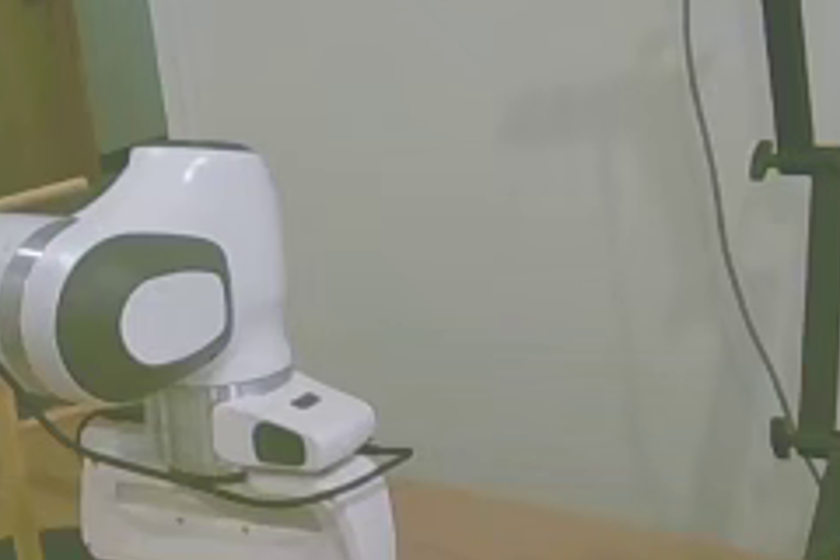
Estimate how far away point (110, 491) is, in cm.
82.4
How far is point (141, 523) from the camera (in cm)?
81.6
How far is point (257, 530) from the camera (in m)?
0.772
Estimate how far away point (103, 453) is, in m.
0.822
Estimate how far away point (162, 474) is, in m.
0.800
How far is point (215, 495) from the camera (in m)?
0.786
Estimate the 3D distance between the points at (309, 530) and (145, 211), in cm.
19.9
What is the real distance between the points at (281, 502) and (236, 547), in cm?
4.3
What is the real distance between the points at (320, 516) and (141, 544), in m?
0.127
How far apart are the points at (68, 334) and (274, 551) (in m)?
0.194
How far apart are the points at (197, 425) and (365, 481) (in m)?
0.096
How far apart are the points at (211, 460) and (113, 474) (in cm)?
9.4
